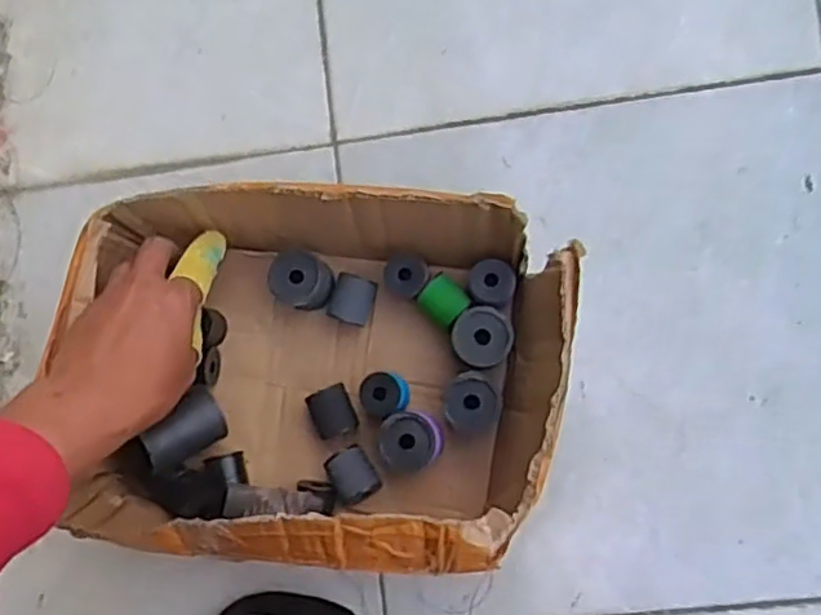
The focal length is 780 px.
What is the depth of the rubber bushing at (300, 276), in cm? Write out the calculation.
Opposite edges: (267, 280), (334, 280)
Real size ≈ 5.3 cm
Size in the image = 334 - 267 = 67 px
Distance from the camera = focal length · real size / size in the image = 780 · 5.3 / 67 = 61.7 cm
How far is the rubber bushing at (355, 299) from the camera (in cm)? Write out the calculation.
Opposite edges: (360, 277), (344, 323)
Real size ≈ 3.9 cm
Size in the image = √((360 - 344)² + (323 - 277)²) = 49 px
Distance from the camera = focal length · real size / size in the image = 780 · 3.9 / 49 = 62.1 cm
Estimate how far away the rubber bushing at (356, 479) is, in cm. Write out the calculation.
Opposite edges: (339, 451), (364, 500)
Real size ≈ 4.3 cm
Size in the image = √((364 - 339)² + (500 - 451)²) = 55 px
Distance from the camera = focal length · real size / size in the image = 780 · 4.3 / 55 = 61.0 cm
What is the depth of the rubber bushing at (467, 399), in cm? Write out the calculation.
Opposite edges: (470, 371), (470, 435)
Real size ≈ 4.9 cm
Size in the image = 435 - 371 = 64 px
Distance from the camera = focal length · real size / size in the image = 780 · 4.9 / 64 = 59.7 cm
